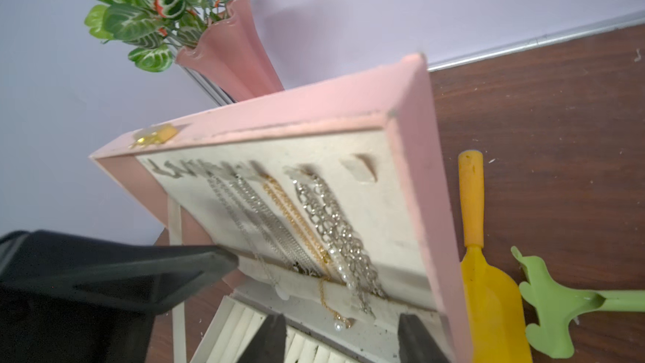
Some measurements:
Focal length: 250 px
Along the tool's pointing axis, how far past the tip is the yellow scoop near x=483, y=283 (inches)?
Around 4.0 in.

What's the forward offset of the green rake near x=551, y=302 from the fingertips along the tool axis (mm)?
Around 76 mm.

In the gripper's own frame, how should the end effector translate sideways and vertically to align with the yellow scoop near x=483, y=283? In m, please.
Right by 0.136 m / down by 0.092 m.

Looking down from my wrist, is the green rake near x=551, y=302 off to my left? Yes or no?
No.

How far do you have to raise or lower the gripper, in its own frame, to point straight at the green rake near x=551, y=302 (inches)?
Down by 3.3 in.

